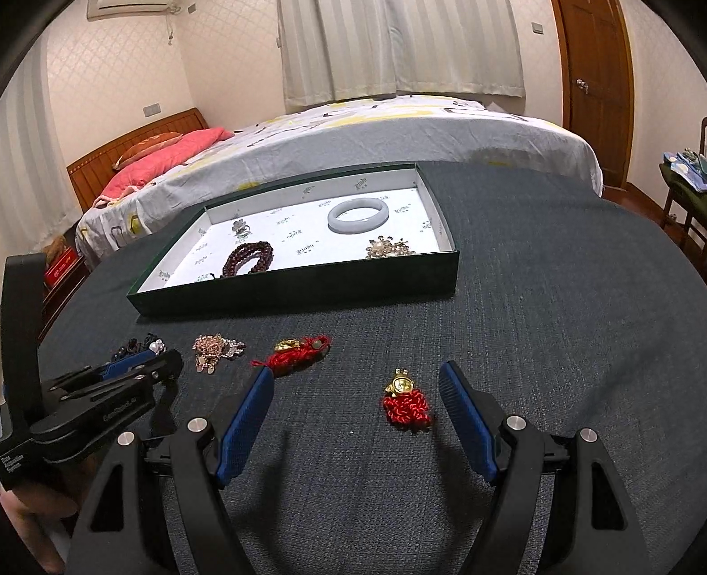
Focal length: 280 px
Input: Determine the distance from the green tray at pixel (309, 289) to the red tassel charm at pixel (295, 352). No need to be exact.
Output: 5 centimetres
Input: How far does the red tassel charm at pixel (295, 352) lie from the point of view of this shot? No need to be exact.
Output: Approximately 17 centimetres.
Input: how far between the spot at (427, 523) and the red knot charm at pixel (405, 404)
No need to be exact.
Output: Approximately 6 centimetres.
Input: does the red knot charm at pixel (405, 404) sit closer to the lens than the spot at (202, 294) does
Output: yes
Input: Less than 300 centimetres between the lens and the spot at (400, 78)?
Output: yes
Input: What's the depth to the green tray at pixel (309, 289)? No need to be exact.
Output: Estimated at 20 centimetres.
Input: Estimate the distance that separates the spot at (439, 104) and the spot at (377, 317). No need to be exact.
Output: About 116 centimetres, straight-line.
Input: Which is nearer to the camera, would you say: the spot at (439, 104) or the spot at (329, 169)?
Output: Should be the spot at (329, 169).
